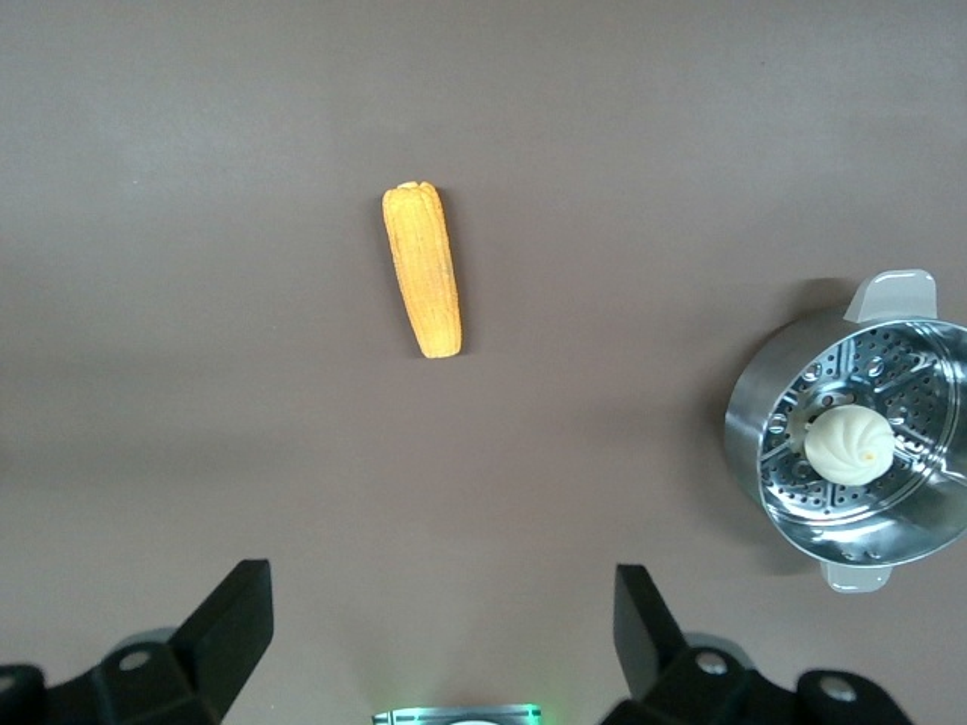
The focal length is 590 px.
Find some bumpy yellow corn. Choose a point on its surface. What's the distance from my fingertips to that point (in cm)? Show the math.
Where the fingertips would meet: pixel (448, 577), depth ≈ 16.4 cm
Bumpy yellow corn: pixel (411, 204), depth ≈ 48.7 cm
Ahead = object depth - fingertip depth = 48.7 - 16.4 = 32.3 cm
Right of the fingertips ≈ -5.2 cm
Down from the fingertips ≈ -19.3 cm
Distance = √(ahead² + right² + down²) = √(32.3² + (-5.2)² + (-19.3)²) = 38.0 cm
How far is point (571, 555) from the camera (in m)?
0.62
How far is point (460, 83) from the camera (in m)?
0.50
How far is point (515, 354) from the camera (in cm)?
56.6
